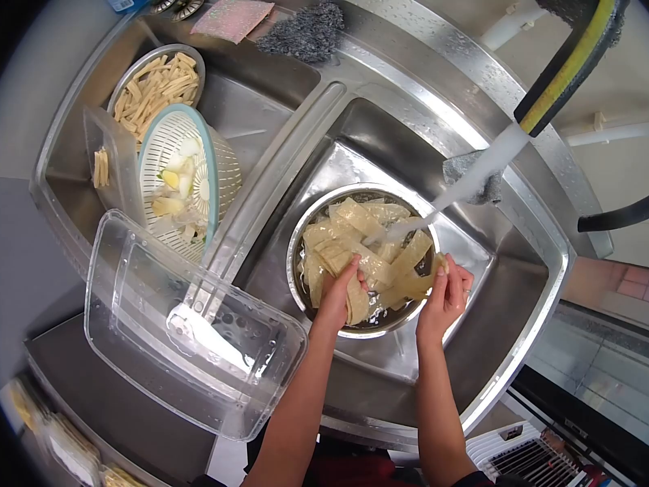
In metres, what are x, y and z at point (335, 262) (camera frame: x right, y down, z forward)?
(0.017, 0.030, 0.402)

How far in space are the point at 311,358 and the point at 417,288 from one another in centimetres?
25.1

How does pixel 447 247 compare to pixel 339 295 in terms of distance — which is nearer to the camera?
pixel 339 295

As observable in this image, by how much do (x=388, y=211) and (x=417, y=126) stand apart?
0.172m

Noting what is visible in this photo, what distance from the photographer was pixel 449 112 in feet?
0.976

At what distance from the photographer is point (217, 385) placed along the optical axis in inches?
11.98

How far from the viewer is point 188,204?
44.9cm

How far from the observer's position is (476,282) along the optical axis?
1.878 feet

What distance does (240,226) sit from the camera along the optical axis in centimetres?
29.5

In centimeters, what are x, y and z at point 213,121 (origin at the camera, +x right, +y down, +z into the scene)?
(-25.6, -27.1, 47.4)

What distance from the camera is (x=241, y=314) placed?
303 millimetres

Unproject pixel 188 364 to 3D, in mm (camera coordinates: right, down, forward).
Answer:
(-207, 178, 299)

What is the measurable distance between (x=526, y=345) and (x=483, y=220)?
0.317 meters

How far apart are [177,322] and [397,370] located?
0.504m

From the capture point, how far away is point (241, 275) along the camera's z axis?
0.479 metres

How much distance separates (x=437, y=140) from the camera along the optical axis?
0.302 metres

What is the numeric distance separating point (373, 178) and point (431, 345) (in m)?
0.332

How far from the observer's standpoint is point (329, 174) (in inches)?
18.88

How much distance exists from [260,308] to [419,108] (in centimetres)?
33.3
